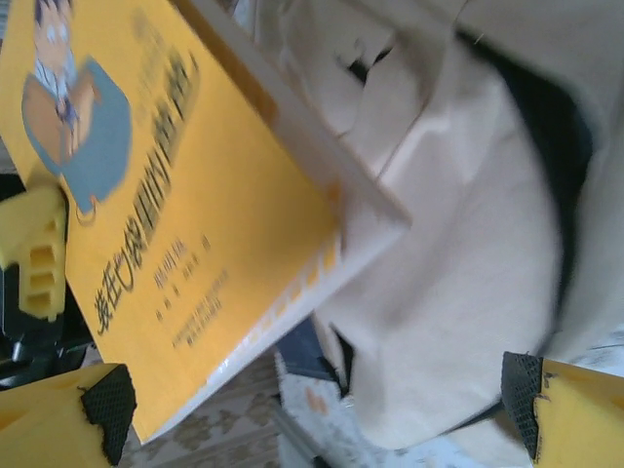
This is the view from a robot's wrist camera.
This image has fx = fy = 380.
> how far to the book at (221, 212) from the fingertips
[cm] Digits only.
5.3
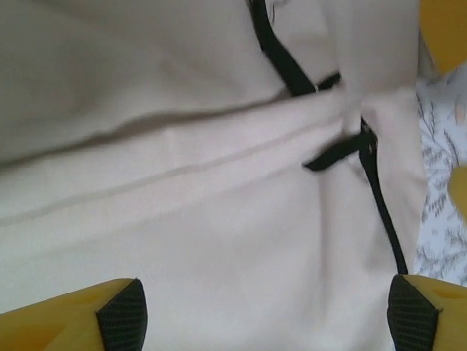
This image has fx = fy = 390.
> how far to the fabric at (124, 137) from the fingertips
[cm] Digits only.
9.4
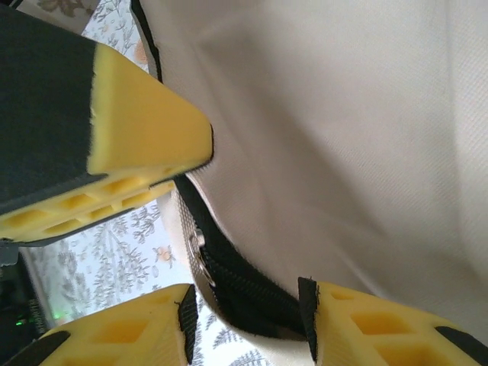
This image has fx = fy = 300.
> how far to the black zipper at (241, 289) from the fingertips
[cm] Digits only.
0.7
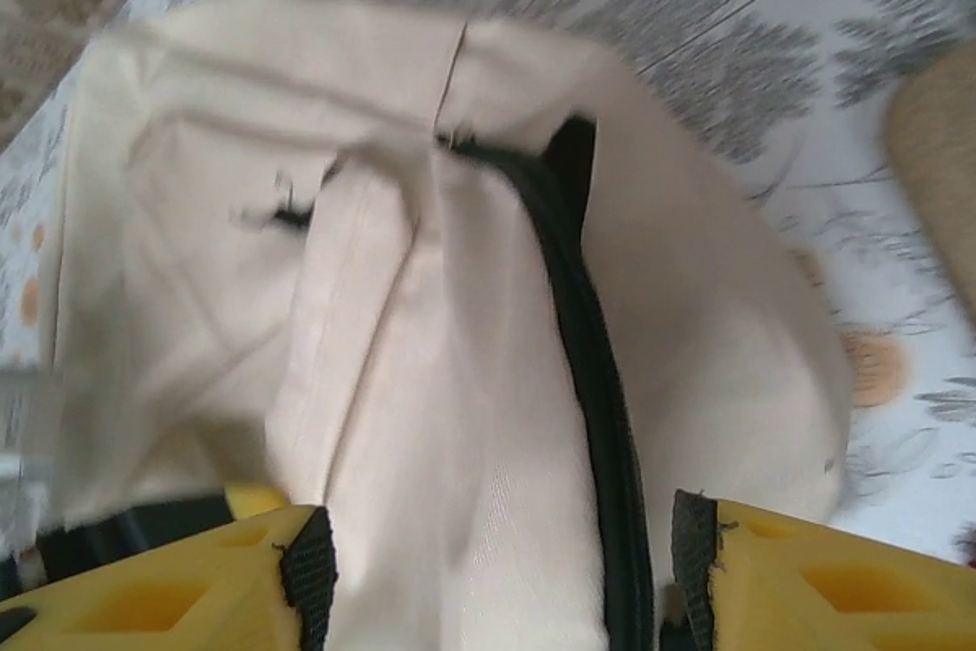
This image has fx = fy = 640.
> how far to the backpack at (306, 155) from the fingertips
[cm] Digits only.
25.1
